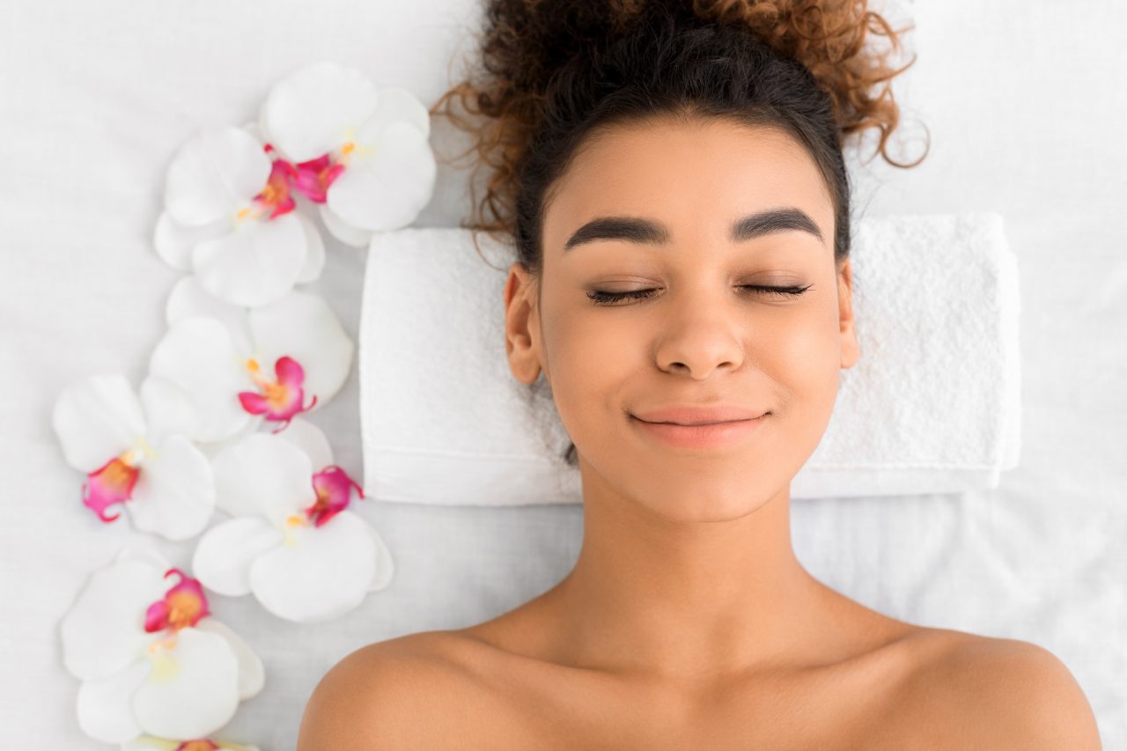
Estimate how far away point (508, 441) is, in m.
0.791
